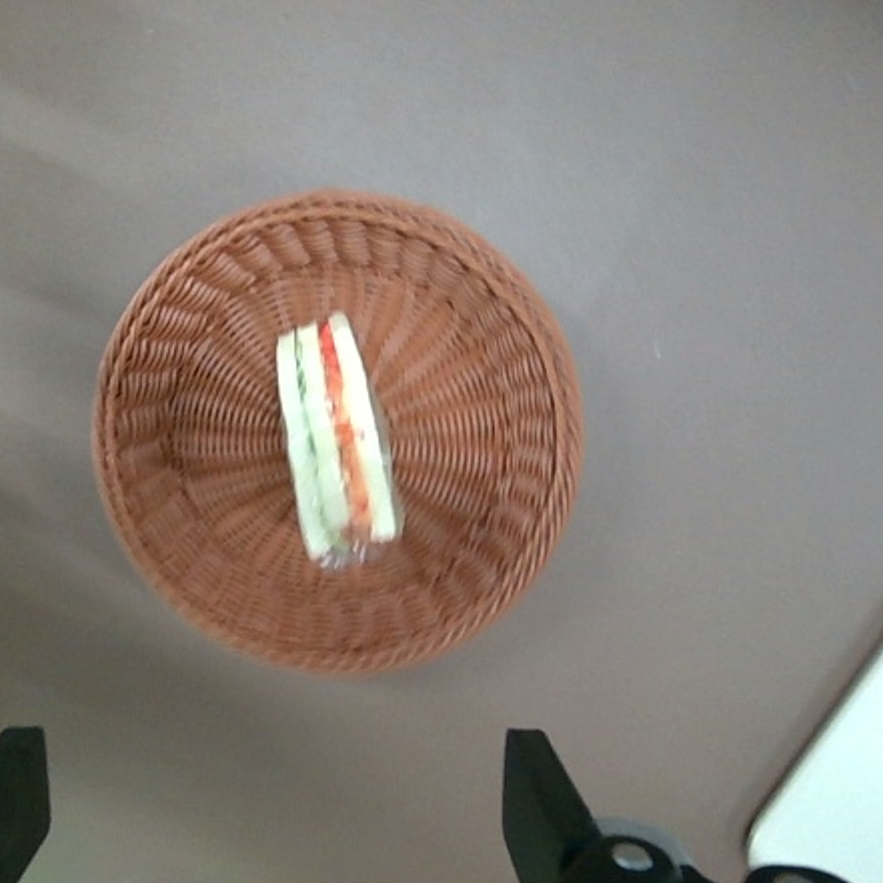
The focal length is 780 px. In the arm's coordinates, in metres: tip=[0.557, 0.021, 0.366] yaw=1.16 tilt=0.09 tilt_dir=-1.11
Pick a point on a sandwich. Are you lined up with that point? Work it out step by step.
Sandwich: pixel (339, 439)
Where the gripper would land: (341, 476)
Error right in the picture ≈ -0.002 m
Error up in the picture ≈ 0.018 m
Picture right, in the arm's axes = (cos(yaw), sin(yaw)) = (cos(1.16), sin(1.16)) = (0.399, 0.917)
Picture up, in the arm's axes = (-sin(yaw), cos(yaw)) = (-0.917, 0.399)
Move = error right × picture right + error up × picture up = -0.002 × (0.399, 0.917) + 0.018 × (-0.917, 0.399) = (-0.017, 0.005) m
Goal = tip + move = (0.557, 0.021) + (-0.017, 0.005) = (0.540, 0.026) m
Length of the move = √((-0.017)² + 0.005²) = 0.018 m
Lined up (within 0.02 m)? 0.018 < 0.02, so yes
